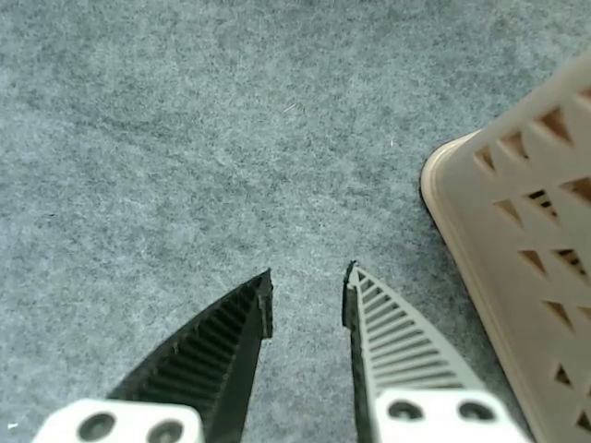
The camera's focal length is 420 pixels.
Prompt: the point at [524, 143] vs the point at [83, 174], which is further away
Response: The point at [83, 174].

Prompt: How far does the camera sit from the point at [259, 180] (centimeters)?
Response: About 17cm.

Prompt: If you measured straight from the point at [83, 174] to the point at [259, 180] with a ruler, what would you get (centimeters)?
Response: About 7cm.

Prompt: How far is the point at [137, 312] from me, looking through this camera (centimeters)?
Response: About 16cm.

